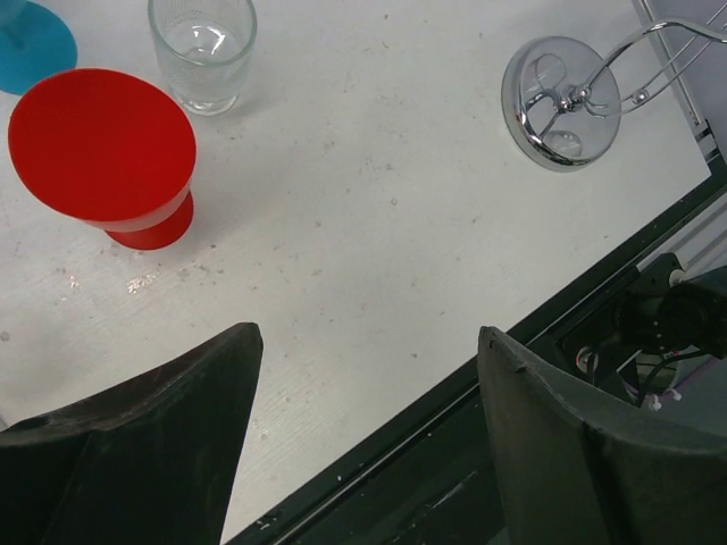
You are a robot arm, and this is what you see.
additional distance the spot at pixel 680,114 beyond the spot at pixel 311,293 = 5.7 inches
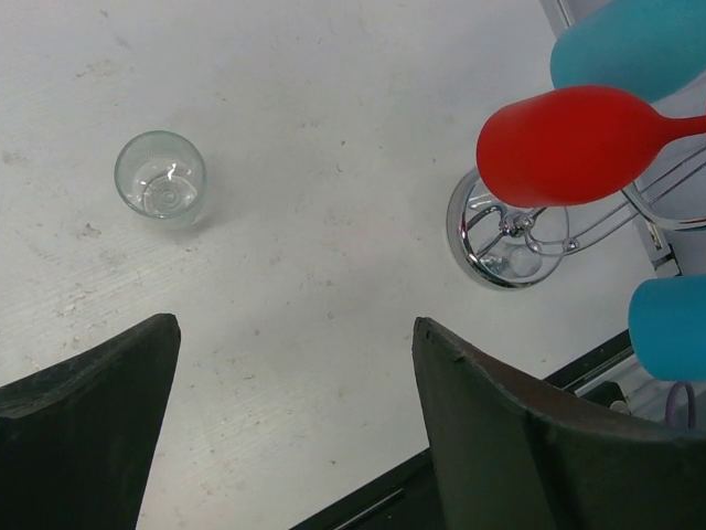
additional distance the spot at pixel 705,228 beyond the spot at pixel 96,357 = 9.0 inches
